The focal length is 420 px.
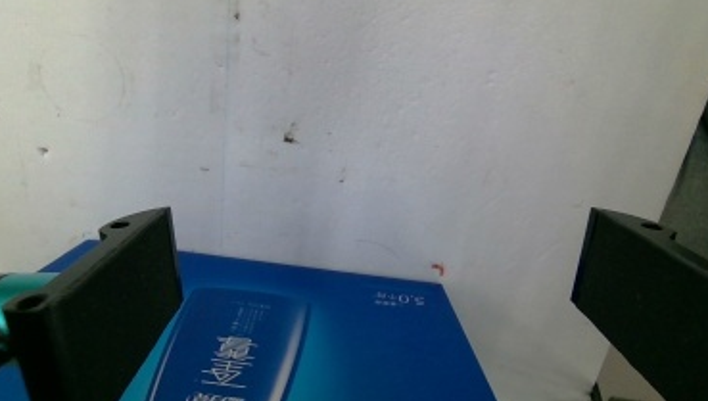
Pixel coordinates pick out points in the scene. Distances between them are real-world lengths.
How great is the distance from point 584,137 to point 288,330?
220 millimetres

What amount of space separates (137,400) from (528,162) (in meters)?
0.253

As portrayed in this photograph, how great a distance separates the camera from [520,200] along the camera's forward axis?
0.283m

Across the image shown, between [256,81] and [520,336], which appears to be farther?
[520,336]

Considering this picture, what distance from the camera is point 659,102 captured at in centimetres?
27.0

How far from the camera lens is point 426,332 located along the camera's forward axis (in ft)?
0.759

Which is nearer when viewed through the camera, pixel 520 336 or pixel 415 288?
pixel 415 288

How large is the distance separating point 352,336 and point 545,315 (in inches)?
6.77

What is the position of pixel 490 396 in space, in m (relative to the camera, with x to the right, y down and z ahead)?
(0.063, 0.091, 0.192)

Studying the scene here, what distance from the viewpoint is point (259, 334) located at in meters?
0.204

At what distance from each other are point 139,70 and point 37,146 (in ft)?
0.276

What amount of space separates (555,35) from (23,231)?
0.362 m

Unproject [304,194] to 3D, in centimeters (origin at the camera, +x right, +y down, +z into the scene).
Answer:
(-3.3, -0.4, 27.3)

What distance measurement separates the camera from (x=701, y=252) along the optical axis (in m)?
0.372

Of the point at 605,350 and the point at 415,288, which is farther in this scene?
the point at 605,350

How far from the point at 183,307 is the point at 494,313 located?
0.708 feet

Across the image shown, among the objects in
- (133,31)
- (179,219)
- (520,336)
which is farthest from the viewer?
(520,336)

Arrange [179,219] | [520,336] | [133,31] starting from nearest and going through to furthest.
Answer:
[133,31] → [179,219] → [520,336]

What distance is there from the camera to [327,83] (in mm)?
254

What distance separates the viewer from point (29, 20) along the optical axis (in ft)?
0.770

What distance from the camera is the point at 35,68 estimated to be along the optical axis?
242mm

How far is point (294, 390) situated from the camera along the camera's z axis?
6.83 inches

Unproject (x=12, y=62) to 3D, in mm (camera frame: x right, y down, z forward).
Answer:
(-202, -82, 240)
